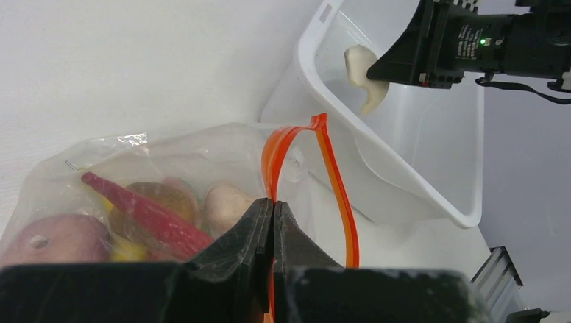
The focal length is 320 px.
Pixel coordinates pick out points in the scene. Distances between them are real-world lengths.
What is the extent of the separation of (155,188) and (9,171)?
0.119 m

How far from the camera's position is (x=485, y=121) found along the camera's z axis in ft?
2.132

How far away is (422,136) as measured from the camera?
1.949ft

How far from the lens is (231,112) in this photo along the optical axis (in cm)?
41.9

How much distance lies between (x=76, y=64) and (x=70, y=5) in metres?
0.073

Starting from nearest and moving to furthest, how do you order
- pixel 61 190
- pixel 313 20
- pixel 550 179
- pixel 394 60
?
pixel 61 190 → pixel 313 20 → pixel 394 60 → pixel 550 179

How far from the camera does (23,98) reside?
11.53 inches

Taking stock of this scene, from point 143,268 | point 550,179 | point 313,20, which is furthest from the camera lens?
point 550,179

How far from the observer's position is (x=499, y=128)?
0.637m

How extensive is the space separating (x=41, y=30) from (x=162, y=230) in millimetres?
244

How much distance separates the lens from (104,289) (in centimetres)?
3.2

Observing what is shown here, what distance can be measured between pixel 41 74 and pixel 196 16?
20.9 cm

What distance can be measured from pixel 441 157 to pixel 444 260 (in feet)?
0.650

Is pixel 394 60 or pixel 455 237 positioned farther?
pixel 455 237

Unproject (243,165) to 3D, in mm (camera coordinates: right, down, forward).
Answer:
(-50, 5, 385)

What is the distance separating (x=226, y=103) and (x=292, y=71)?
0.347 ft

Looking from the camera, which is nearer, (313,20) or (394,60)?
(313,20)

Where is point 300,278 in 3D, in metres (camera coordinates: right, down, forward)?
(0.002, 0.012, 0.033)

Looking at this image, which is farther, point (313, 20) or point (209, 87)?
point (209, 87)

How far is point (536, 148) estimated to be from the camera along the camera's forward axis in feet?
1.981

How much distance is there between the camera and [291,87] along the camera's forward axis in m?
0.353

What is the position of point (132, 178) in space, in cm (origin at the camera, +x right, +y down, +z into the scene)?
(-14.9, 1.7, 30.8)

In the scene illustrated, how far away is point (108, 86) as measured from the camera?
0.340 metres
